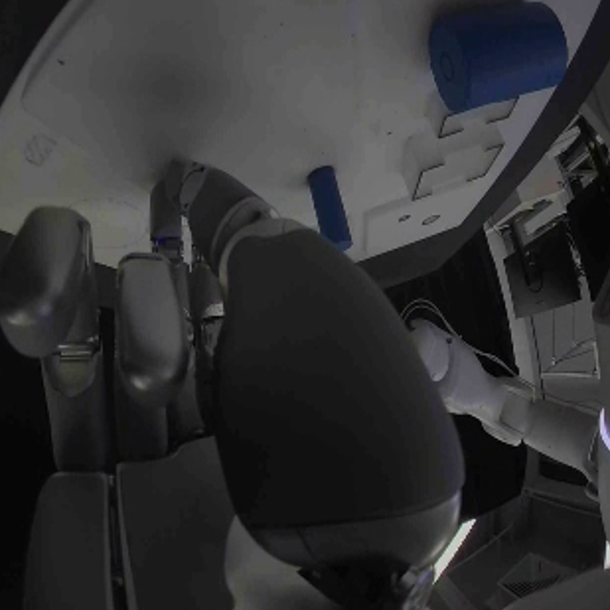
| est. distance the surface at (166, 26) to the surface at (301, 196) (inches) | 4.6 |
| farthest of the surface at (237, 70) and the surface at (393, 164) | surface at (393, 164) |
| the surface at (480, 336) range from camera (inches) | 50.4 |
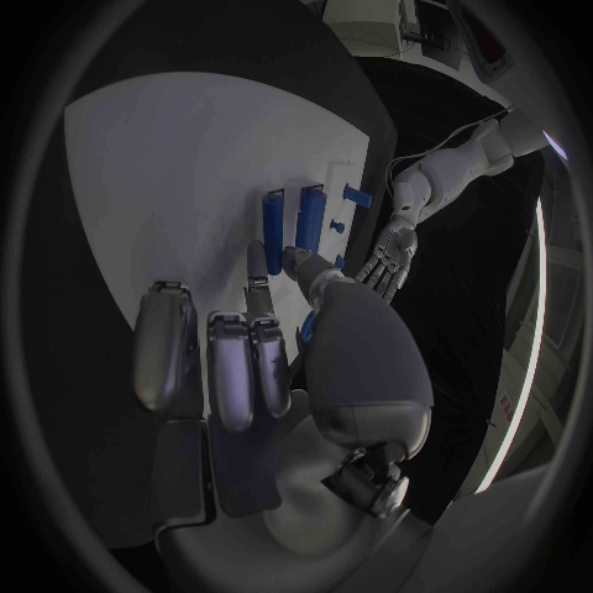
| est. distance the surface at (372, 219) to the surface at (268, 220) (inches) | 22.0 |
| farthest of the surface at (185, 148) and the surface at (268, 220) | surface at (268, 220) |
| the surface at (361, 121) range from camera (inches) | 8.2 |
